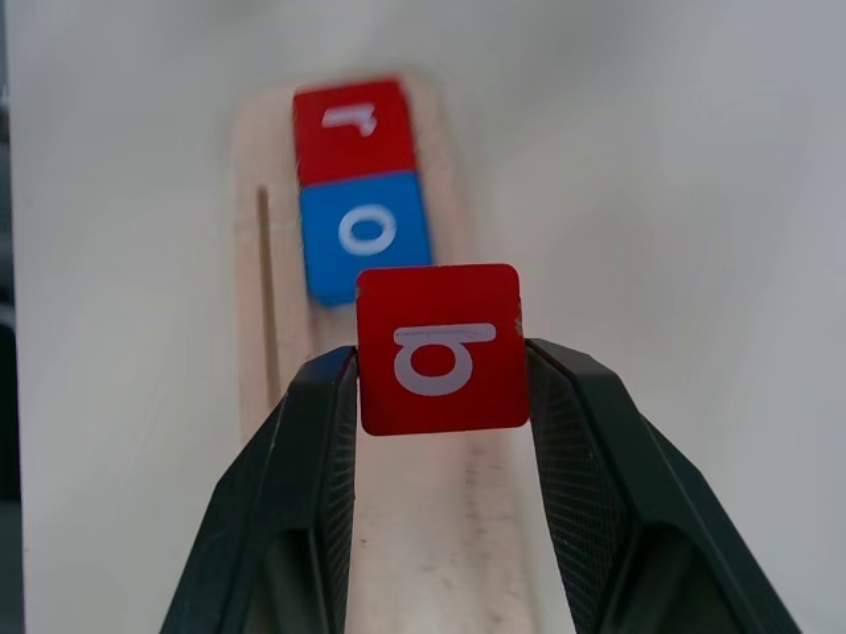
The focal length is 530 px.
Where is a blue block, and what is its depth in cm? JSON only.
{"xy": [362, 223], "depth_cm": 14.4}
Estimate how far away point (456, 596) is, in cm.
12.0
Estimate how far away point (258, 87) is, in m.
0.170
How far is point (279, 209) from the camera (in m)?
0.155
